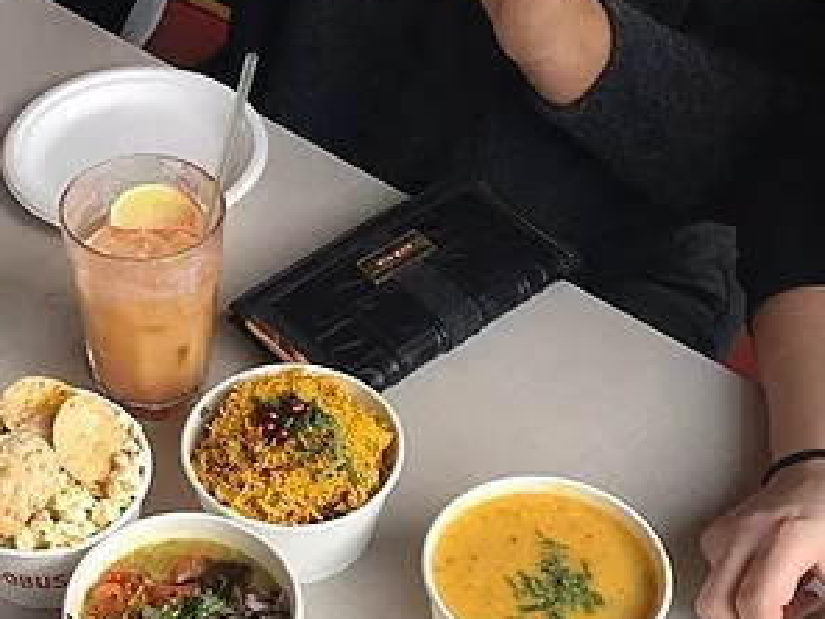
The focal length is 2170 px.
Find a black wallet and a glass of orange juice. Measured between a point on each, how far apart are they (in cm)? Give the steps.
Black wallet: pixel (405, 285), depth ≈ 112.1 cm
Glass of orange juice: pixel (146, 277), depth ≈ 104.6 cm
Offset across the image ≈ 13.4 cm
Depth offset = 112.1 - 104.6 = 7.5 cm
Total distance = √(offset across the image² + depth offset²) = √(13.4² + 7.5²) = 15.4 cm
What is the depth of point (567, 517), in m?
1.011
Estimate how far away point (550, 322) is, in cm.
114.0
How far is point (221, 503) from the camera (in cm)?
101.1
